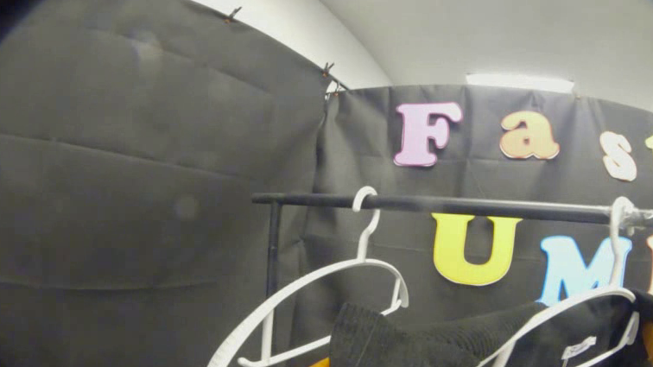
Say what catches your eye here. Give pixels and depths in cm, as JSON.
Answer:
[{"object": "bare clothes rail", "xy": [484, 207], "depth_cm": 23.2}]

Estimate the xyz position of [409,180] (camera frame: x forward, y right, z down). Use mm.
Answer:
(1073, 333, -17)

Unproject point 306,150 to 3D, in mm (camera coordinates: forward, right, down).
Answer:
(1218, -91, -167)

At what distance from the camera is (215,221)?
790 mm

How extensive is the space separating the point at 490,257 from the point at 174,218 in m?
0.992

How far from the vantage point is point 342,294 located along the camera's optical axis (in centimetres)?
93.9

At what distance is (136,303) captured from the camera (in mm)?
528

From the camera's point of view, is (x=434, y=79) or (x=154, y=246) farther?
(x=434, y=79)

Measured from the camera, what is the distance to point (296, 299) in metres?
1.012

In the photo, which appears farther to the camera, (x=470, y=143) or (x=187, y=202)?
(x=470, y=143)

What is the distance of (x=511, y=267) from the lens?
723 mm

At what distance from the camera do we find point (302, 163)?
1184 mm

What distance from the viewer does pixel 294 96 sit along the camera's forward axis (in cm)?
120.5

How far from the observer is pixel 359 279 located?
3.061 ft

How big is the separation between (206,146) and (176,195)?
0.204 meters

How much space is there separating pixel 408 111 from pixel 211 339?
1.288 meters

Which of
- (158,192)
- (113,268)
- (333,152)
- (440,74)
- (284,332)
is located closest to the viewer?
(113,268)

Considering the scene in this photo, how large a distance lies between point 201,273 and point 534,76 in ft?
10.798
